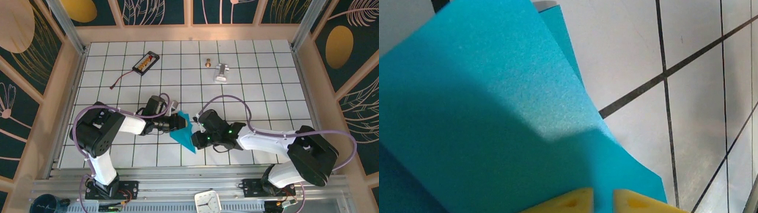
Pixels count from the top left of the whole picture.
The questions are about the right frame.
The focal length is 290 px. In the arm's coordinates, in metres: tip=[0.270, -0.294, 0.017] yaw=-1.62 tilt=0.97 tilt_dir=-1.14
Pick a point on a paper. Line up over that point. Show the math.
Paper: pixel (495, 102)
Going straight down, the gripper lands at: (598, 202)
Error right in the image ≈ -0.034 m
Error up in the image ≈ 0.035 m
Image right, in the arm's axes = (cos(yaw), sin(yaw)) = (cos(-1.62), sin(-1.62)) = (-0.049, -0.999)
Image up, in the arm's axes = (-sin(yaw), cos(yaw)) = (0.999, -0.049)
Move = error right × image right + error up × image up = -0.034 × (-0.049, -0.999) + 0.035 × (0.999, -0.049) = (0.037, 0.032) m
Goal = tip + move = (0.270, -0.294) + (0.037, 0.032) = (0.307, -0.262) m
Distance to move = √(0.037² + 0.032²) = 0.049 m
Already lined up (within 0.02 m)? 0.049 ≥ 0.02, so no
